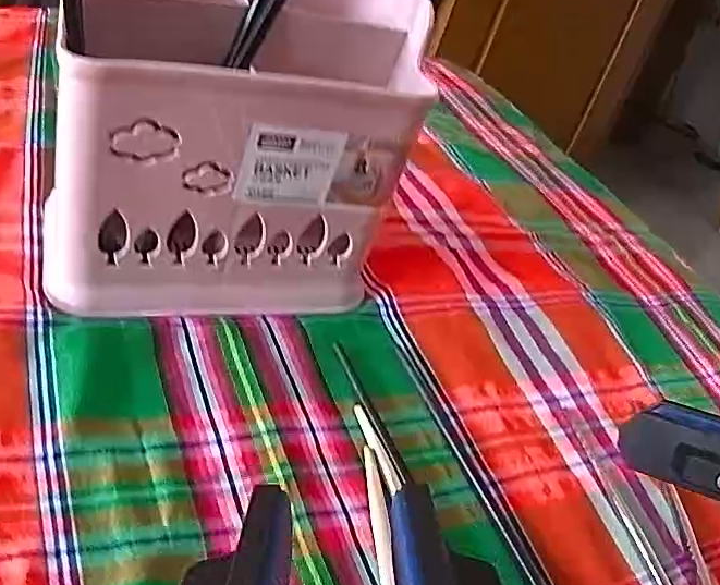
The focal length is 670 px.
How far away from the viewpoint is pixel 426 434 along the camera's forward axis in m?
0.27

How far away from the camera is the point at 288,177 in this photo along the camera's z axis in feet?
0.84

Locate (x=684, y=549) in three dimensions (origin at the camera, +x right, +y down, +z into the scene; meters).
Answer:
(0.144, 0.111, 0.255)

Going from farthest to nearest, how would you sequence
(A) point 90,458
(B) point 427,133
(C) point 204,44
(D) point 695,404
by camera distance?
(B) point 427,133
(D) point 695,404
(C) point 204,44
(A) point 90,458

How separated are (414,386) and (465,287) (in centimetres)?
8.3

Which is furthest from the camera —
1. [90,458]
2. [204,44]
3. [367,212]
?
[367,212]

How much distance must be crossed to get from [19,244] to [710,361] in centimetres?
39.3

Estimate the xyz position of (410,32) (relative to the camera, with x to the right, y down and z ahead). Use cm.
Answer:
(2.2, -11.4, 27.9)

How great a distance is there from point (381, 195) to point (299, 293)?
5.8 centimetres

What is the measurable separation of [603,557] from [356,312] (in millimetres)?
156

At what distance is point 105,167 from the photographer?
22.5 cm

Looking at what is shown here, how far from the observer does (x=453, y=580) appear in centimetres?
8.8

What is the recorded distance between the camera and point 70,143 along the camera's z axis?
8.55 inches

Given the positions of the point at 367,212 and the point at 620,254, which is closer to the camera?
the point at 367,212

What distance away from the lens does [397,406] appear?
27.4cm

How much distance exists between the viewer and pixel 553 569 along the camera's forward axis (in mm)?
230

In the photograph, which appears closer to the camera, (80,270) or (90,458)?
(90,458)

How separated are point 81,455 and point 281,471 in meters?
0.07

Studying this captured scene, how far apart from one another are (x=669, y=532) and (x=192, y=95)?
0.867ft

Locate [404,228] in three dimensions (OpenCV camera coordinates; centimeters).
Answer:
(2.6, -3.7, 38.5)

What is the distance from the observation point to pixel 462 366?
0.30 meters

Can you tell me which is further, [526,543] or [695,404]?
[695,404]

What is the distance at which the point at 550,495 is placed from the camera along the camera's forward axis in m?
0.26
